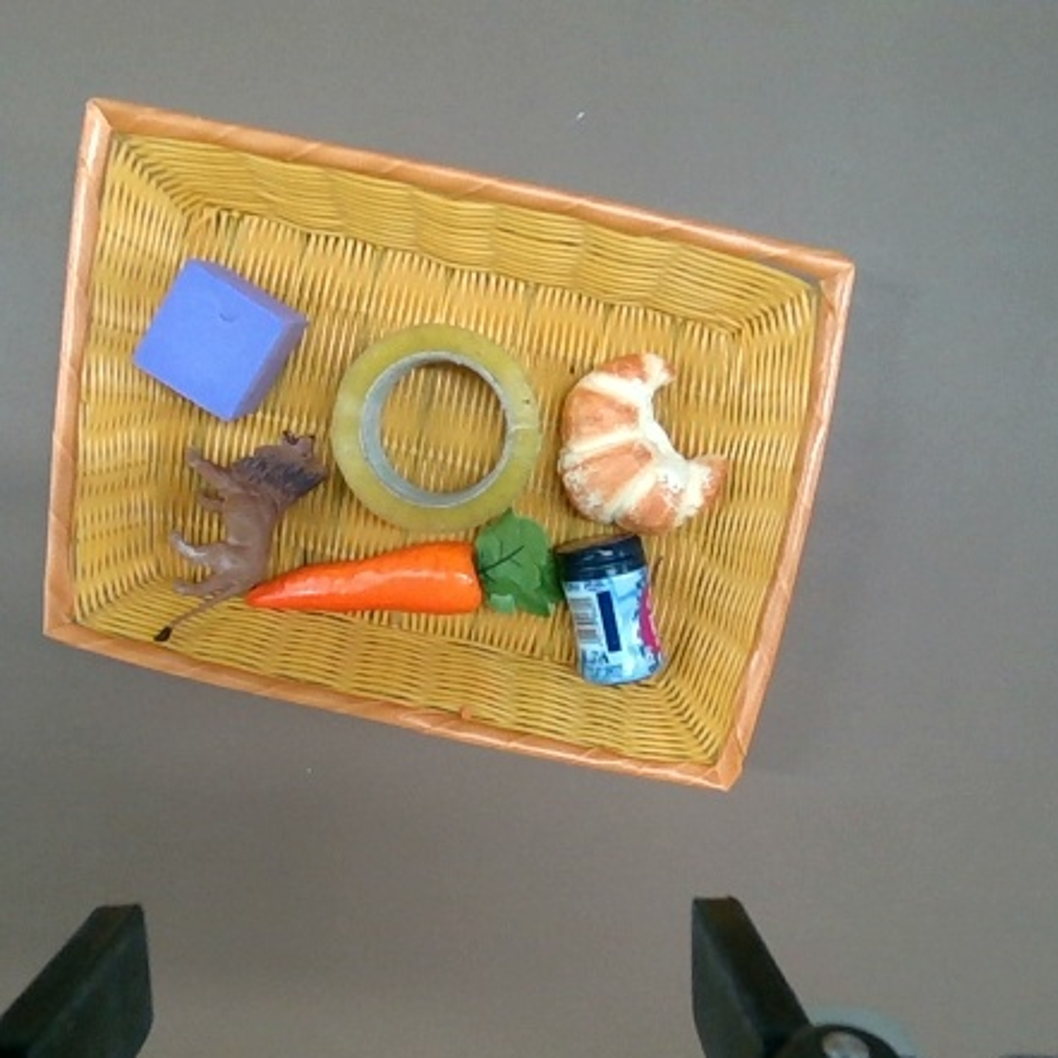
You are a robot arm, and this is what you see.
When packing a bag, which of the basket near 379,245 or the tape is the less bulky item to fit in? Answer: The tape.
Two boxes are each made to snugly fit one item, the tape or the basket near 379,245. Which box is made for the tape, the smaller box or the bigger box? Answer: The smaller box.
